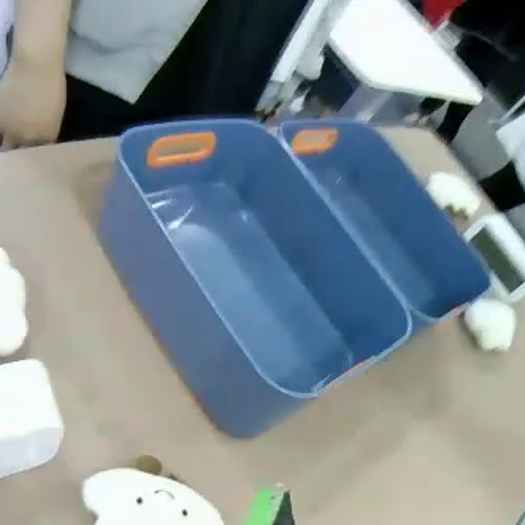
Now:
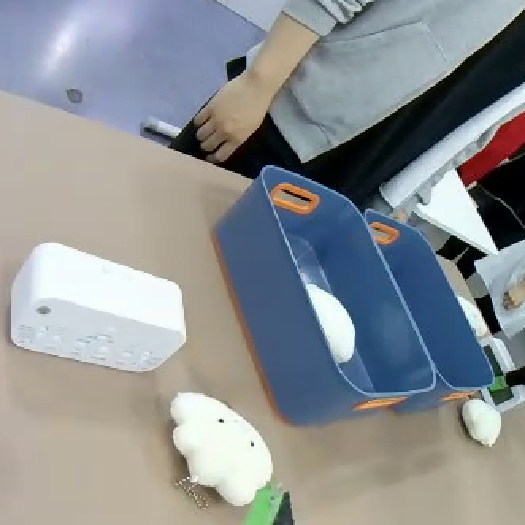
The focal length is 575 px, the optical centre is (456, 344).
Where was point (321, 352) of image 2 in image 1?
[241, 361]
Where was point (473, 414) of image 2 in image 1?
[479, 321]
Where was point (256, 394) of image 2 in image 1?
[193, 416]
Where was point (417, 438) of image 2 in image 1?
[414, 377]
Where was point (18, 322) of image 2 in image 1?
out of view
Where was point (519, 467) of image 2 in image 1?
out of view
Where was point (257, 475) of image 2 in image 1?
out of view
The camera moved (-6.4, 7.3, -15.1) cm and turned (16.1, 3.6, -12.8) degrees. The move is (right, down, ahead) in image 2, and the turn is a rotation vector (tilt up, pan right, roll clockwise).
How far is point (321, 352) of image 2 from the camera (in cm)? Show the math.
Match in image 1: (241, 361)
Lens distortion: too large to triangulate
Depth by eye: about 51.8 cm
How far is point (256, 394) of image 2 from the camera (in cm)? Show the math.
Match in image 1: (193, 416)
Lens distortion: too large to triangulate
Depth by eye: about 54.0 cm
